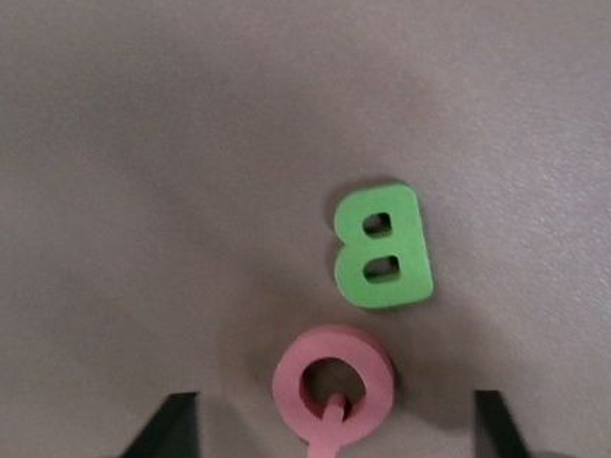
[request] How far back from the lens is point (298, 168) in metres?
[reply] 0.153 m.
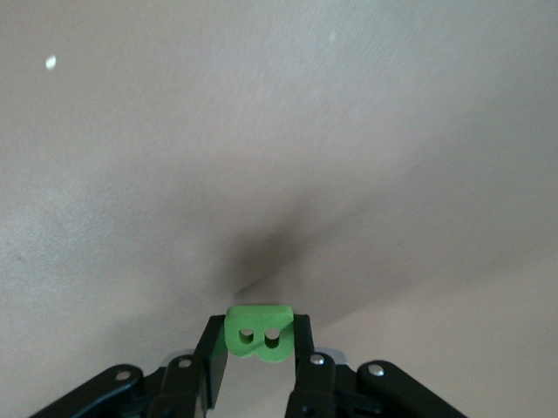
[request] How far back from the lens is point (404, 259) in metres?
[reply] 0.171 m.
